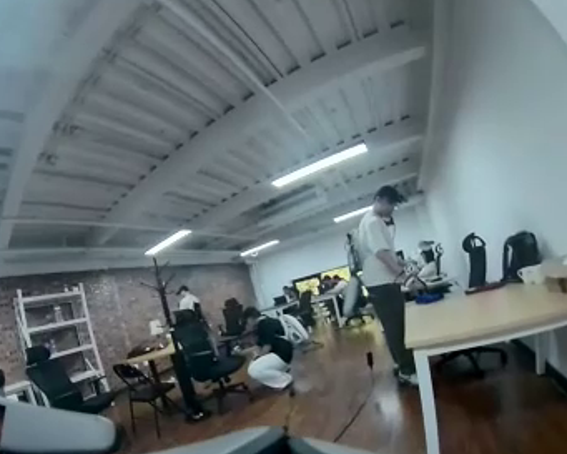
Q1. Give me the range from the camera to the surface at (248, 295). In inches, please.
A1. 226.0 inches.

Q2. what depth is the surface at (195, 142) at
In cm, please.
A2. 285.2 centimeters.

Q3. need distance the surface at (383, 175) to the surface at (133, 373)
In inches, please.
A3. 215.4 inches.

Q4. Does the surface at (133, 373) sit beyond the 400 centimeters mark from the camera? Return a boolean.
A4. False

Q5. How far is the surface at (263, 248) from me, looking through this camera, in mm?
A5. 5885 millimeters.

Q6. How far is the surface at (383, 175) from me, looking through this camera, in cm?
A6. 526.2 centimeters.

